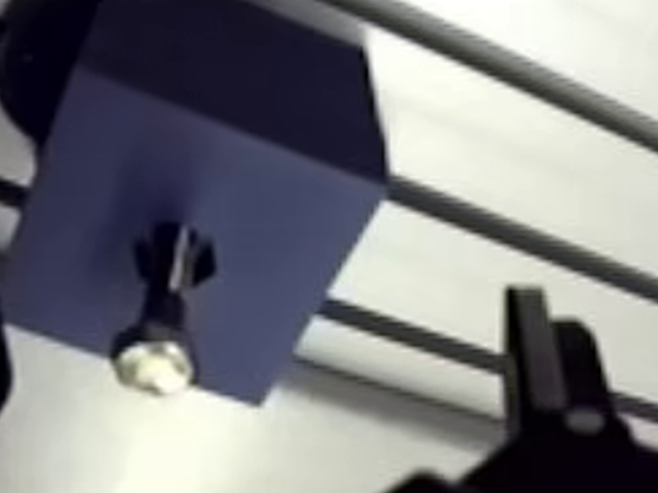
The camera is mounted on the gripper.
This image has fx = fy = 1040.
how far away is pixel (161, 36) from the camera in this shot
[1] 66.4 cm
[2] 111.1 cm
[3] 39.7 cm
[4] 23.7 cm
[4]
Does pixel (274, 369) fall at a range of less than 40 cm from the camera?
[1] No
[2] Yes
[2]
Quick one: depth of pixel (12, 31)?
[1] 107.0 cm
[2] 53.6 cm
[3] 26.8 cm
[3]
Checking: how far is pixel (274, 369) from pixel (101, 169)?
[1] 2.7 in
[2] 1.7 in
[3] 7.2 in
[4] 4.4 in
[1]
